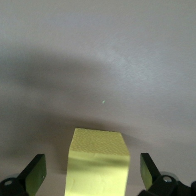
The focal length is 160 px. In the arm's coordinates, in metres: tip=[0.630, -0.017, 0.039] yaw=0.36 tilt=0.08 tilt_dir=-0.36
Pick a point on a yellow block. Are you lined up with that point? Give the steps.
Yellow block: at (98, 162)
Spot straight below the gripper: (93, 155)
Offset right in the picture: about 0.005 m
Offset up in the picture: about 0.001 m
Picture right, in the arm's axes = (cos(yaw), sin(yaw)) = (cos(0.36), sin(0.36)) = (0.936, 0.352)
Picture up, in the arm's axes = (-sin(yaw), cos(yaw)) = (-0.352, 0.936)
Move = offset right * picture right + offset up * picture up = 0.005 * (0.936, 0.352) + 0.001 * (-0.352, 0.936) = (0.004, 0.003) m
New position = tip + move = (0.630, -0.017) + (0.004, 0.003) = (0.634, -0.014) m
Length of the move = sqrt(0.004^2 + 0.003^2) = 0.005 m
Lined up (within 0.02 m)? 0.005 < 0.02, so yes
